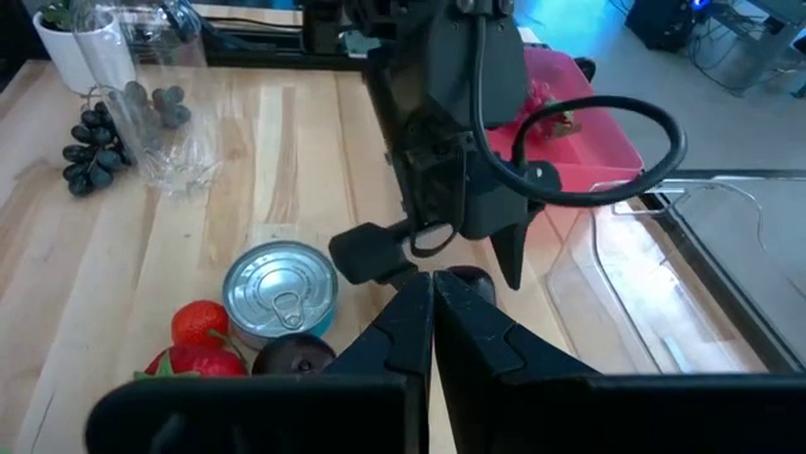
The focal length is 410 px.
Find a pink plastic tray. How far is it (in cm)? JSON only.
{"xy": [586, 169], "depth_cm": 41.9}
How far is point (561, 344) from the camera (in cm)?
35.2
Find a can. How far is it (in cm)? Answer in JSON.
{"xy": [281, 283], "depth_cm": 31.9}
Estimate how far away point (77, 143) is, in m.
0.422
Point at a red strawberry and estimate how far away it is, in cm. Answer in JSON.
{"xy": [183, 360], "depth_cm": 24.0}
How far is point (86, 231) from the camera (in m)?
0.355
